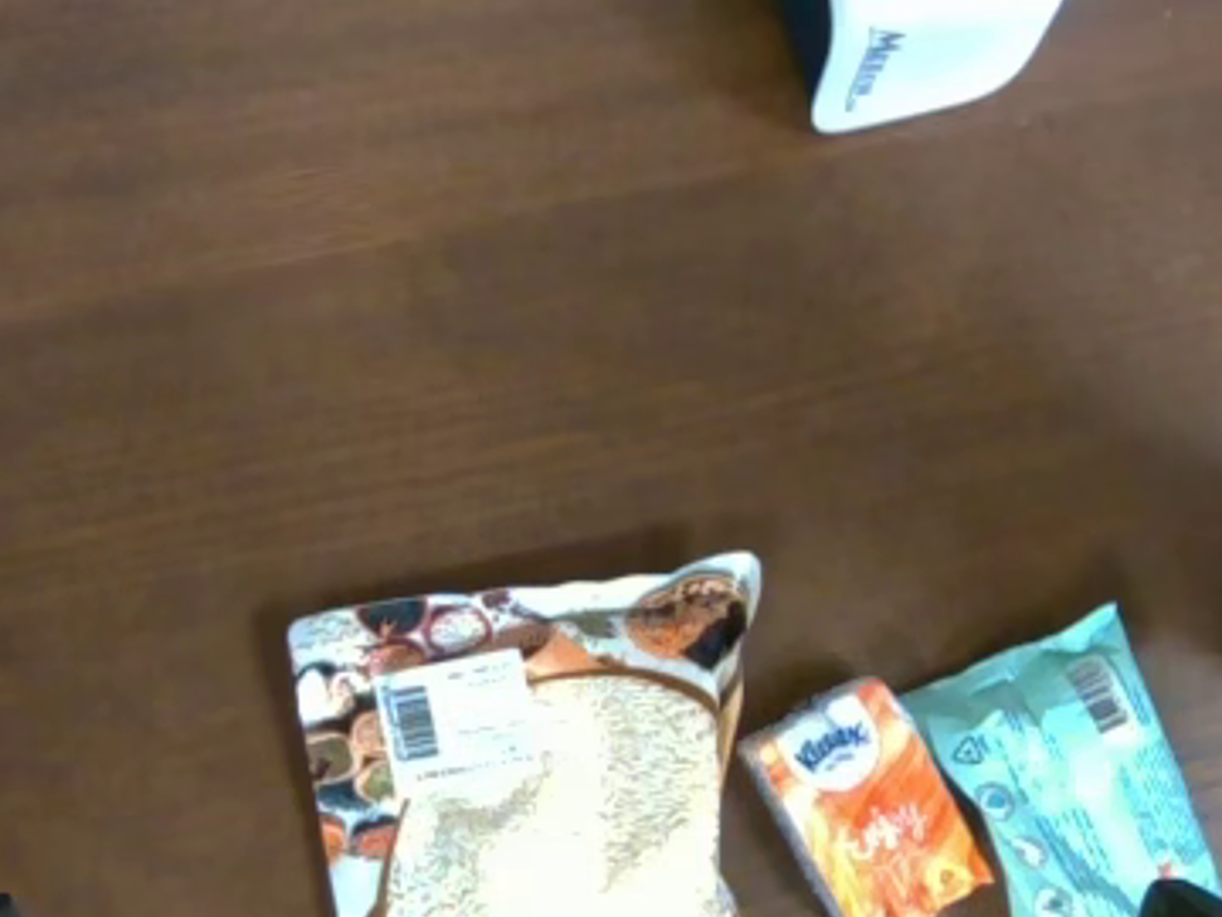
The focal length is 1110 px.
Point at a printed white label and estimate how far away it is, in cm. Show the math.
Position in the image: (456, 708)
Endpoints: (384, 738), (533, 706)
Size in the image = √((533 − 384)² + (738 − 706)²) = 152 px
True size ≈ 5.0 cm
Distance from the camera = focal length × true size ÷ size in the image = 1110 × 5.0 ÷ 152 = 36.5 cm
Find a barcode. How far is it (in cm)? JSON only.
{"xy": [1098, 687], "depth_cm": 35.9}
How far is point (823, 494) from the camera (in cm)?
39.5
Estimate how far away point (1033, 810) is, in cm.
35.5
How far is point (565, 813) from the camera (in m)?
0.348
